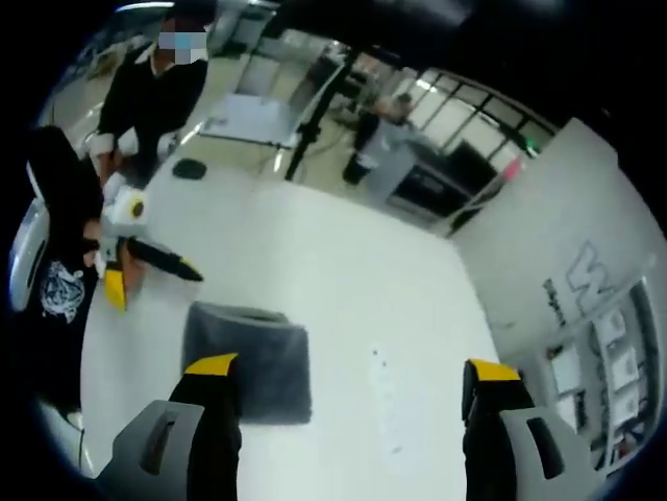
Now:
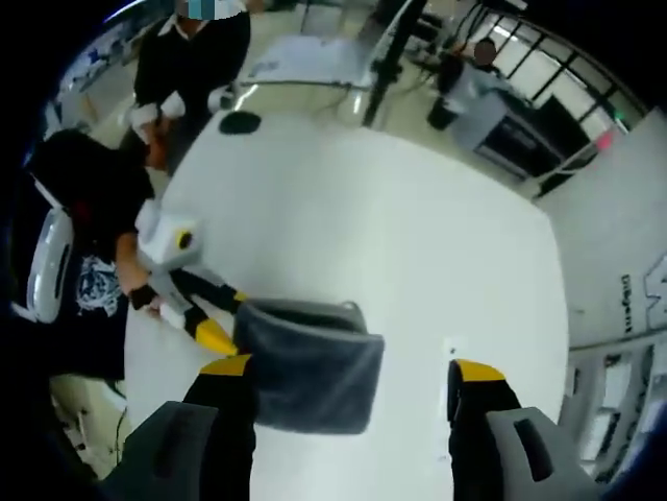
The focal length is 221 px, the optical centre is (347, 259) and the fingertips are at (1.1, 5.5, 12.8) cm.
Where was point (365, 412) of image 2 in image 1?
[307, 403]
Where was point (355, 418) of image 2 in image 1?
[300, 409]
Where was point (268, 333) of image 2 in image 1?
[216, 326]
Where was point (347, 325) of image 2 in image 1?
[280, 321]
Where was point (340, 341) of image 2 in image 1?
[277, 333]
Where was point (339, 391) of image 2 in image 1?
[281, 383]
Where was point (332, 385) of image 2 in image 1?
[275, 377]
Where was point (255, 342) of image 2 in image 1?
[206, 335]
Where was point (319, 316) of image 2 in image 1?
[258, 319]
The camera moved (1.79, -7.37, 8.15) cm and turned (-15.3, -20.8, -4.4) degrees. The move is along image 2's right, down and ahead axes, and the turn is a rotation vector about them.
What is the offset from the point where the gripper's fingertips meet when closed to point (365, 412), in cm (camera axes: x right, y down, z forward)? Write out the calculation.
Match in image 1: (307, 403)
Lens distortion: too large to triangulate
Depth ≈ 22.8 cm
Right of the camera ≈ 2.2 cm
Down from the camera ≈ 19.1 cm
From the fingertips = (right, down, depth) - fingertips = (2.2, 19.1, 22.8) - (1.1, 5.5, 12.8) = (1.1, 13.6, 10.0) cm
Between the fingers? no
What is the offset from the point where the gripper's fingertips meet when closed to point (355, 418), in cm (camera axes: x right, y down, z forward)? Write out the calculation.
Match in image 1: (300, 409)
Lens distortion: too large to triangulate
Depth ≈ 22.4 cm
Right of the camera ≈ 1.0 cm
Down from the camera ≈ 19.7 cm
From the fingertips = (right, down, depth) - fingertips = (1.0, 19.7, 22.4) - (1.1, 5.5, 12.8) = (-0.1, 14.2, 9.6) cm
Between the fingers? no
